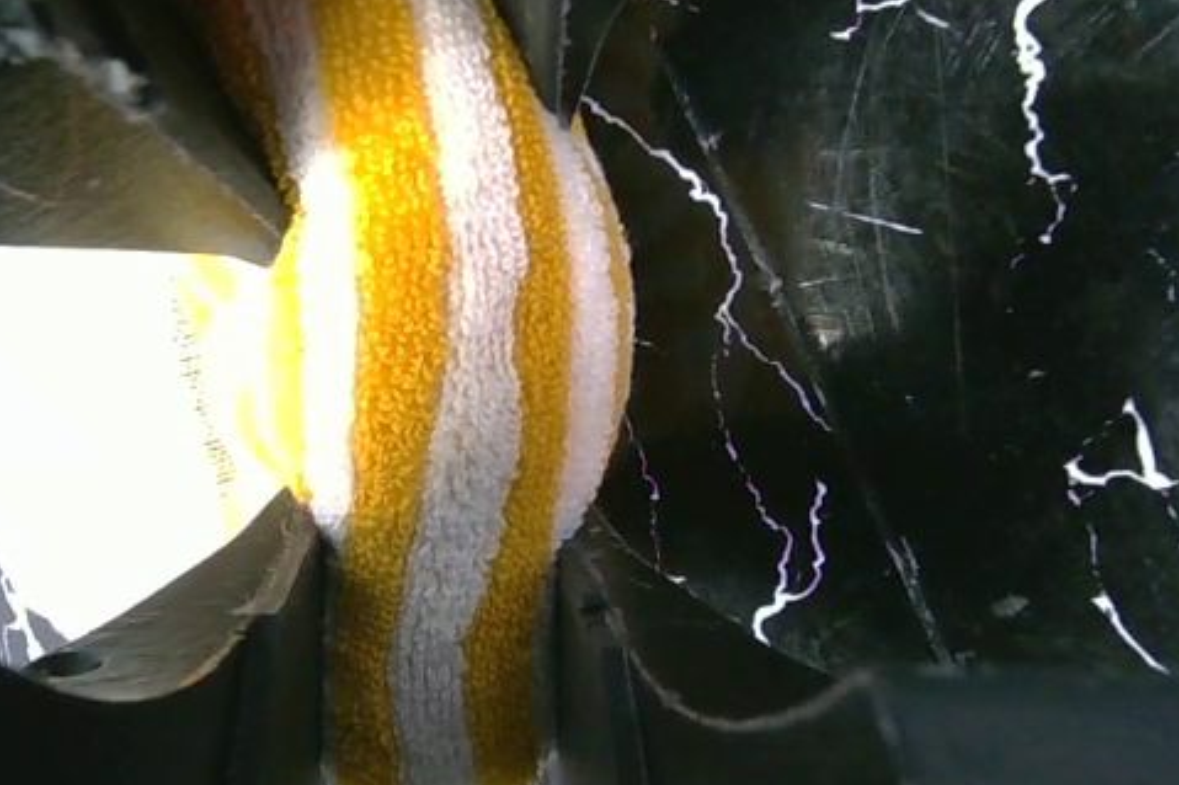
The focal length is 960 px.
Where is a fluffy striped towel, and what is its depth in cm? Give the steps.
Location: (439, 377)
Edge pixels: (266, 334), (627, 271)
Size in pixels = √((627 - 266)² + (334 - 271)²) = 366 px
Actual size ≈ 4.2 cm
Distance from the camera = focal length · actual size / size in pixels = 960 · 4.2 / 366 = 11.0 cm
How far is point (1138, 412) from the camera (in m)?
0.111
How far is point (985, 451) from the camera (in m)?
0.121
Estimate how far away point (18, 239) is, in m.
0.077
